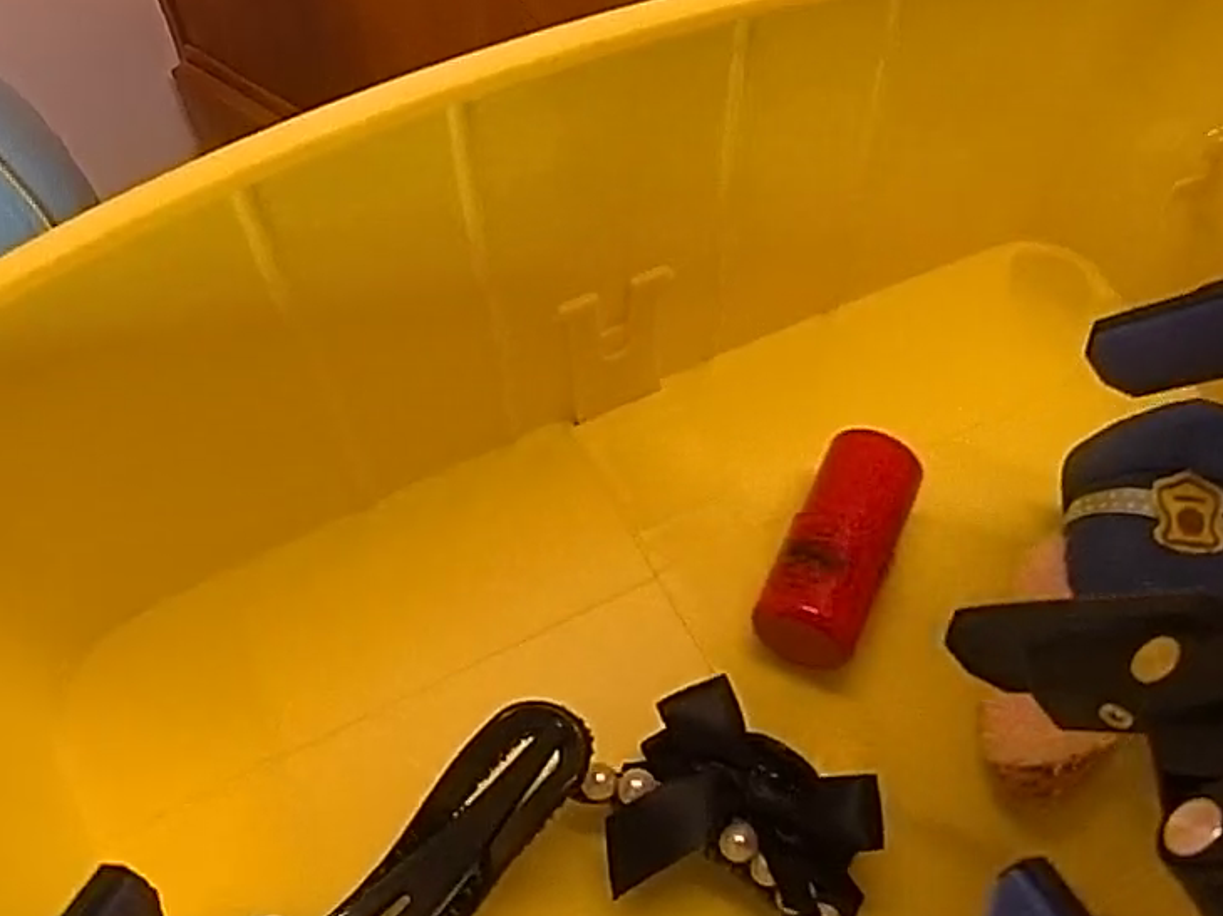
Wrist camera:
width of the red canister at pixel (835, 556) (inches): 0.9
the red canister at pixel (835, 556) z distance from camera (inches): 8.6
